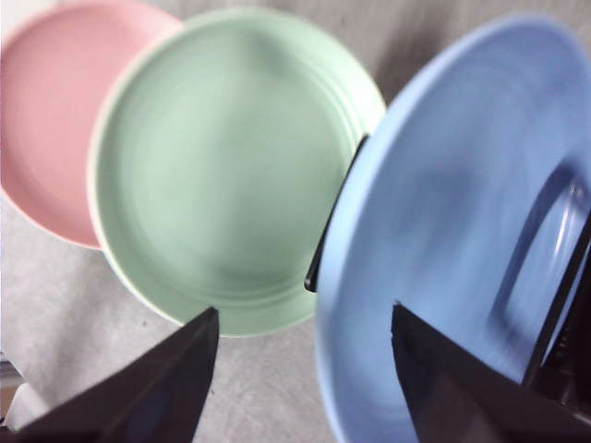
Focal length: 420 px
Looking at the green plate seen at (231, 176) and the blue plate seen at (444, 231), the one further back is the green plate.
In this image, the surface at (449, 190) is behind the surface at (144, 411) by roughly 102 mm.
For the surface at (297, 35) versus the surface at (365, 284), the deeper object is the surface at (297, 35).
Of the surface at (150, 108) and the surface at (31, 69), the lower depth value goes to the surface at (150, 108).
